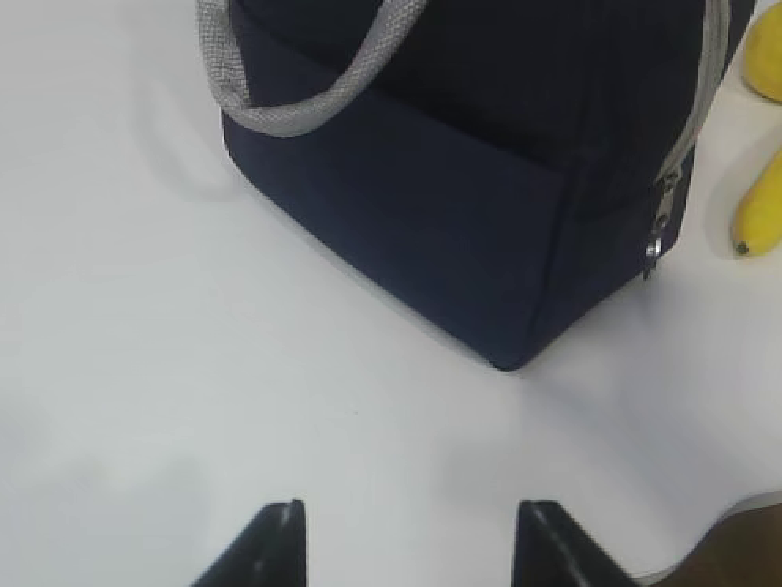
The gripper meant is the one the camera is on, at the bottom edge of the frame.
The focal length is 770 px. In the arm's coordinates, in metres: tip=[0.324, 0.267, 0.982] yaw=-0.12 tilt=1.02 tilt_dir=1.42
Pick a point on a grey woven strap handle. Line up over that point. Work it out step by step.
Grey woven strap handle: pixel (292, 119)
Going straight down, the gripper lands: below the picture
Error right in the picture ≈ -0.043 m
Error up in the picture ≈ 0.222 m
Picture right, in the arm's axes = (cos(yaw), sin(yaw)) = (cos(-0.12), sin(-0.12)) = (0.993, -0.120)
Picture up, in the arm's axes = (-sin(yaw), cos(yaw)) = (0.120, 0.993)
Move = error right × picture right + error up × picture up = -0.043 × (0.993, -0.120) + 0.222 × (0.120, 0.993) = (-0.016, 0.226) m
Goal = tip + move = (0.324, 0.267) + (-0.016, 0.226) = (0.308, 0.493) m
Length of the move = √((-0.016)² + 0.226²) = 0.227 m
Lined up before moving (within 0.02 m)? 0.227 ≥ 0.02, so no
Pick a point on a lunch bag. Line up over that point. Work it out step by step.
Lunch bag: pixel (487, 153)
Going straight down, the gripper lands: below the picture
Error right in the picture ≈ 0.036 m
Error up in the picture ≈ 0.205 m
Picture right, in the arm's axes = (cos(yaw), sin(yaw)) = (cos(-0.12), sin(-0.12)) = (0.993, -0.120)
Picture up, in the arm's axes = (-sin(yaw), cos(yaw)) = (0.120, 0.993)
Move = error right × picture right + error up × picture up = 0.036 × (0.993, -0.120) + 0.205 × (0.120, 0.993) = (0.060, 0.199) m
Goal = tip + move = (0.324, 0.267) + (0.060, 0.199) = (0.384, 0.466) m
Length of the move = √(0.060² + 0.199²) = 0.208 m
Lined up before moving (within 0.02 m)? 0.208 ≥ 0.02, so no
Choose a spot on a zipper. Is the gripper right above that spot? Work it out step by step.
Zipper: pixel (716, 32)
Going straight down, the gripper lands: below the picture
Error right in the picture ≈ 0.118 m
Error up in the picture ≈ 0.231 m
Picture right, in the arm's axes = (cos(yaw), sin(yaw)) = (cos(-0.12), sin(-0.12)) = (0.993, -0.120)
Picture up, in the arm's axes = (-sin(yaw), cos(yaw)) = (0.120, 0.993)
Move = error right × picture right + error up × picture up = 0.118 × (0.993, -0.120) + 0.231 × (0.120, 0.993) = (0.145, 0.215) m
Goal = tip + move = (0.324, 0.267) + (0.145, 0.215) = (0.469, 0.482) m
Length of the move = √(0.145² + 0.215²) = 0.259 m
Lined up (within 0.02 m)? 0.259 ≥ 0.02, so no
